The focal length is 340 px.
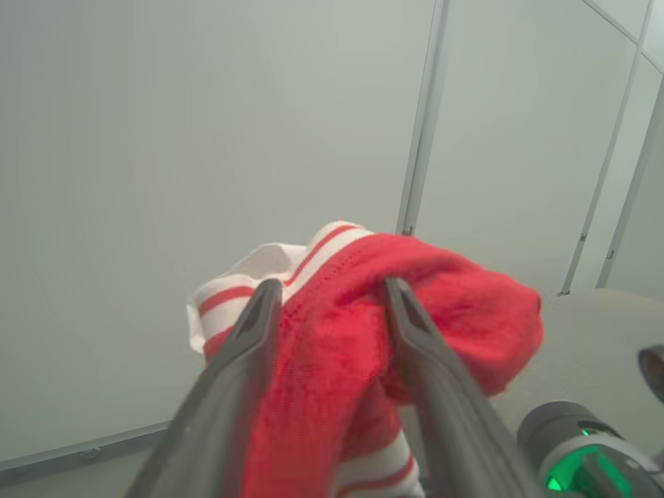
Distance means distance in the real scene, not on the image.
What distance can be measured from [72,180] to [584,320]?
40.45 inches

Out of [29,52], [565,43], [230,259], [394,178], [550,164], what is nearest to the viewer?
[29,52]

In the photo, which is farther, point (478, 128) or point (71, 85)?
point (478, 128)

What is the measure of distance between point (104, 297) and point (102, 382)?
17.4 centimetres

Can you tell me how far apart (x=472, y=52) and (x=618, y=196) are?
37.46 inches

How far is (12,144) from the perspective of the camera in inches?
18.67

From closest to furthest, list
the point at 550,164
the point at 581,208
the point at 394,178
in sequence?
the point at 394,178 → the point at 550,164 → the point at 581,208

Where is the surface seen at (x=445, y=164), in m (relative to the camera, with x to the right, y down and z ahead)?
(0.314, -0.232, 0.928)

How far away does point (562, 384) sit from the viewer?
48.9 centimetres

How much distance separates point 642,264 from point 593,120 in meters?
0.576

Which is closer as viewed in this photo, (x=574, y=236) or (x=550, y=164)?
(x=550, y=164)

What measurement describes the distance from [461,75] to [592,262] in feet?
3.512

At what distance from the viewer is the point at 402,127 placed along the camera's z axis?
828mm

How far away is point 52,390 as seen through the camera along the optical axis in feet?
1.907

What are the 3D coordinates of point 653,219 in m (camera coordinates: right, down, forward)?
(1.192, -0.111, 1.186)

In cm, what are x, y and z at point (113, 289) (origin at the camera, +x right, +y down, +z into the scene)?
(-38.5, 7.1, 59.3)

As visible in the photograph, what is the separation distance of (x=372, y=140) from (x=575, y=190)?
1.006 meters

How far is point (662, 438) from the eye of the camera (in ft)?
1.267

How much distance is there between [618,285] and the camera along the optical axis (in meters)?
1.292

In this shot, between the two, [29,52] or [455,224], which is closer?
[29,52]

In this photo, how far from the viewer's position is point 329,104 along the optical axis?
0.714m

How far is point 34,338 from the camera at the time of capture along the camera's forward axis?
54.7 cm

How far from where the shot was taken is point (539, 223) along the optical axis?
1.241 m
